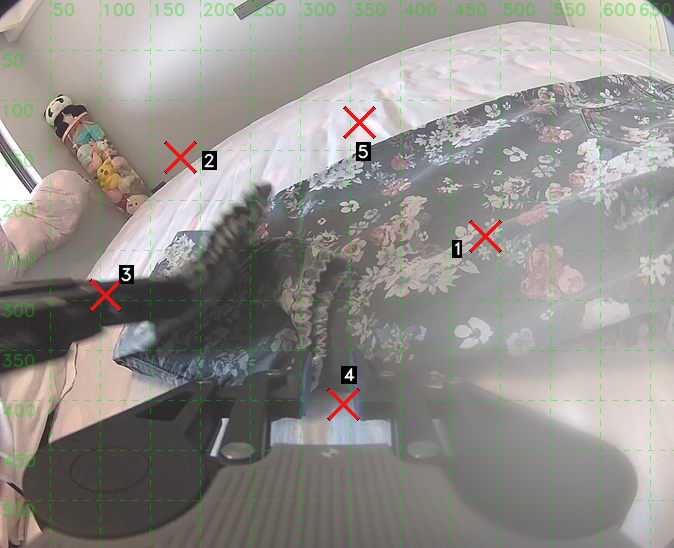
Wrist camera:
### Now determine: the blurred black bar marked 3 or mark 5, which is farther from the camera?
mark 5

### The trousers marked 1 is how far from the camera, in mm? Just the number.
142

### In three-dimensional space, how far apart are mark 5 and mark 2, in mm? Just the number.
1800

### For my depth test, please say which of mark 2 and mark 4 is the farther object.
mark 2

